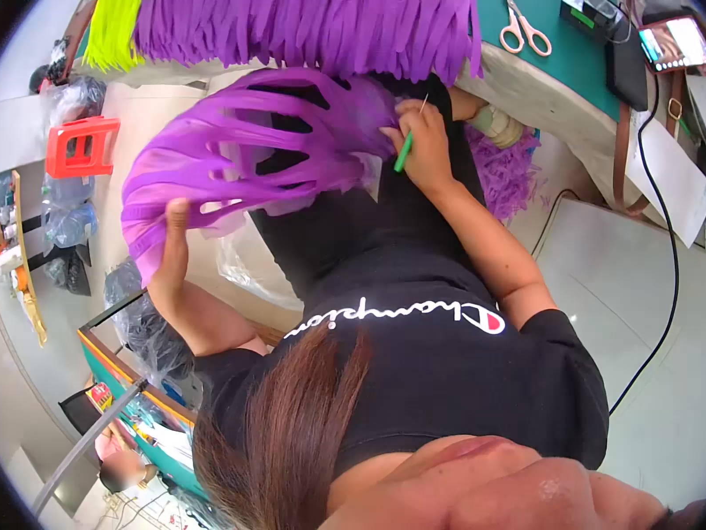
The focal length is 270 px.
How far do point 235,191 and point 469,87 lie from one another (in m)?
0.355

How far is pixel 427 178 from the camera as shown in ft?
1.120

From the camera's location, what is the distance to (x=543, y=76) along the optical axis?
0.193 metres

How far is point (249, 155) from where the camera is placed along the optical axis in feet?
1.019

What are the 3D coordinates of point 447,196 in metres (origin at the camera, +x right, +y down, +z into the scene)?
(0.127, -0.092, 0.343)

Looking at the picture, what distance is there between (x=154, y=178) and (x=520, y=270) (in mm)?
453

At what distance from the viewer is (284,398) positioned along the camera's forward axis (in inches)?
7.46

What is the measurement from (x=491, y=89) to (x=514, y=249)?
0.230 metres

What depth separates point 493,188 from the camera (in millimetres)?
754

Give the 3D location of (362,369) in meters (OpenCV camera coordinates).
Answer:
(0.007, 0.086, 0.212)

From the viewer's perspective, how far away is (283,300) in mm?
730

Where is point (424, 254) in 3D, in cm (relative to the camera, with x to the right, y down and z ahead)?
(10.7, -1.5, 39.5)

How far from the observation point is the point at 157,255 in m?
0.196

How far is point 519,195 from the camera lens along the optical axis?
0.857 meters

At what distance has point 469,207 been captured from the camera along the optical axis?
344 millimetres

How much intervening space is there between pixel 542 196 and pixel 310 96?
3.310 feet

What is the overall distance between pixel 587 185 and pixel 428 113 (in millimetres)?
875
